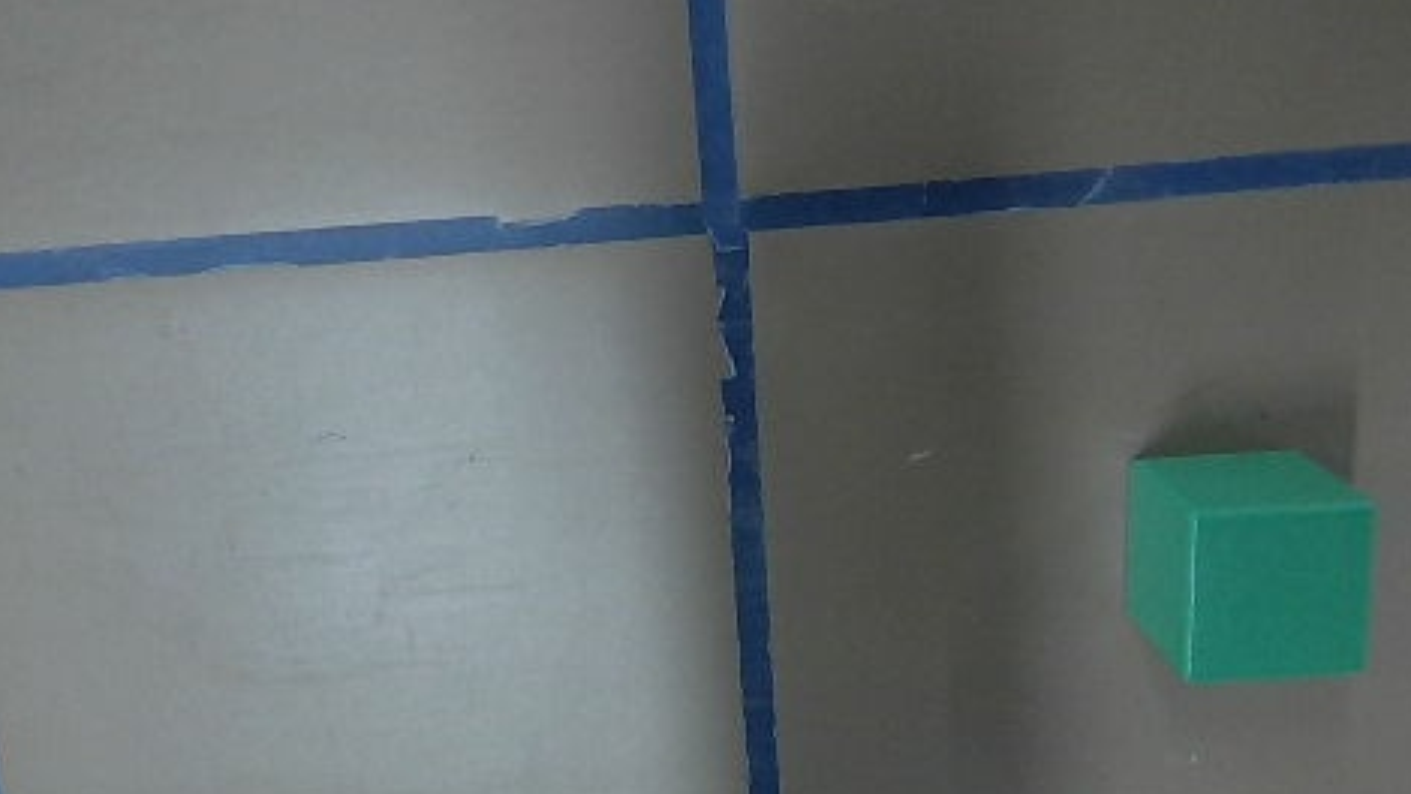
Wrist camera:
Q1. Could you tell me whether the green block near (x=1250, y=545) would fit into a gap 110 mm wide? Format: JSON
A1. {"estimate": true}

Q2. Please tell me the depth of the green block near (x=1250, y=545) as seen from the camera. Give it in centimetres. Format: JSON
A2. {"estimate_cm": 36.1}

